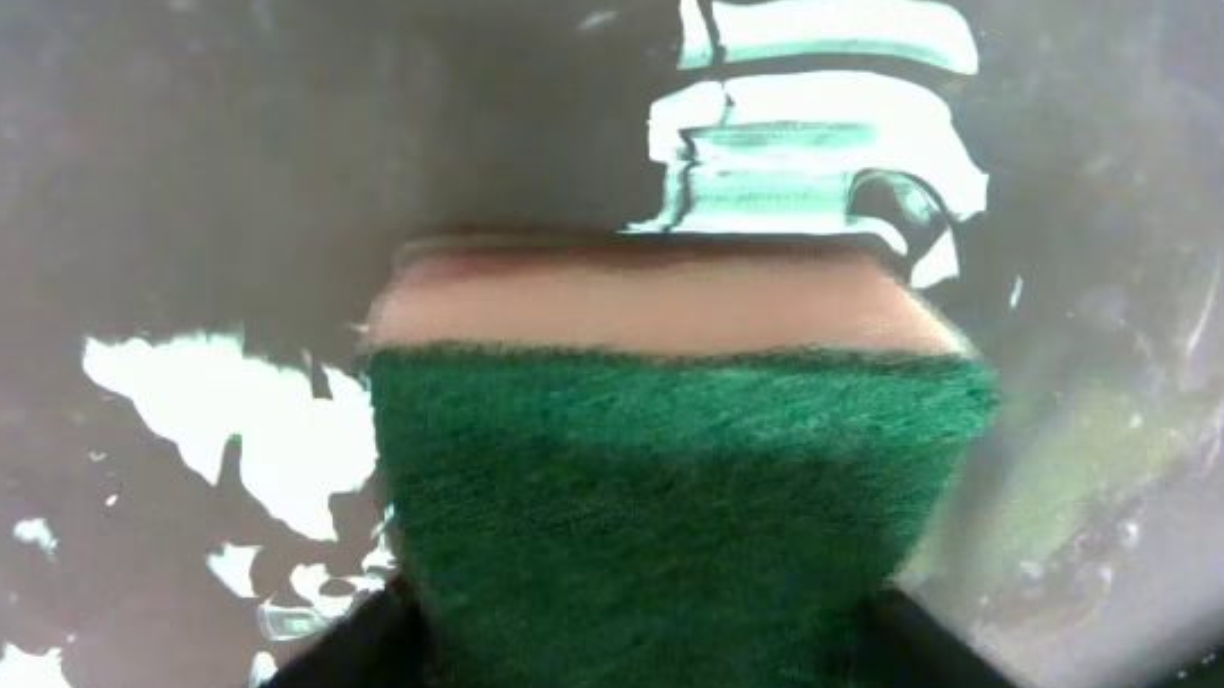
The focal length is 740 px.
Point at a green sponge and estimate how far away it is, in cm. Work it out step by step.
Pixel: (664, 508)
Opposite edges: (403, 538), (910, 544)
Size in the image = sqrt((910 - 403)^2 + (544 - 538)^2) = 507 px
True size ≈ 5.3 cm
Depth = focal length * true size / size in the image = 740 * 5.3 / 507 = 7.7 cm
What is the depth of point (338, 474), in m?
0.09
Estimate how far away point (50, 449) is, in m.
0.09
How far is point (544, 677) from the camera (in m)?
0.08
